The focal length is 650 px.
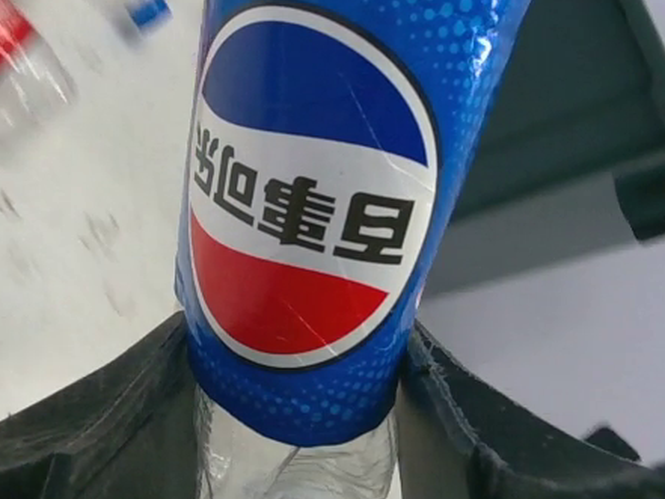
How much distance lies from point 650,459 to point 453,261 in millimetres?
400

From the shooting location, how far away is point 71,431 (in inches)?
3.14

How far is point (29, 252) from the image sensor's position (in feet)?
1.212

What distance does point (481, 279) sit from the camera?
616mm

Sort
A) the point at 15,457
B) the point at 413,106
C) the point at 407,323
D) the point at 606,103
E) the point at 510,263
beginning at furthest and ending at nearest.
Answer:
the point at 510,263 > the point at 606,103 > the point at 407,323 > the point at 413,106 > the point at 15,457

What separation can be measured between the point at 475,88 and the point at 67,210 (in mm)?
365

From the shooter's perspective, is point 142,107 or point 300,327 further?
point 142,107

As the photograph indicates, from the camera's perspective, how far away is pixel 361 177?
0.302ft

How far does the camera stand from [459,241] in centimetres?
49.8

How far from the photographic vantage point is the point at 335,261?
98 mm

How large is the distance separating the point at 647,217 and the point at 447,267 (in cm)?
16.0

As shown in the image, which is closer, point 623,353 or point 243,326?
point 243,326

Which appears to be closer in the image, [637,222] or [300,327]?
[300,327]

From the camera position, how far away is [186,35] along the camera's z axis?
61.1cm

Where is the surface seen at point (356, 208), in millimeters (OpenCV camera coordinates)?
(3, -6, 94)

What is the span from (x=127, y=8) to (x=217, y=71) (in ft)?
1.540

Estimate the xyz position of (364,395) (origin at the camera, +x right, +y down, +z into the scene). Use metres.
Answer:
(0.005, 0.025, 0.112)

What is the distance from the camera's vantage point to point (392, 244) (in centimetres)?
9.8

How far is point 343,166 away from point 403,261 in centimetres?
1.9

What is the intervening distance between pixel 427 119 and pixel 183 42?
1.830ft

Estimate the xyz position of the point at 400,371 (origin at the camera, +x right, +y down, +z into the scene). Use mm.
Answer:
(12, 22, 120)

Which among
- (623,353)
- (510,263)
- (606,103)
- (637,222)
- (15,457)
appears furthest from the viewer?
(623,353)

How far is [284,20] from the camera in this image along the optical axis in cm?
8.6
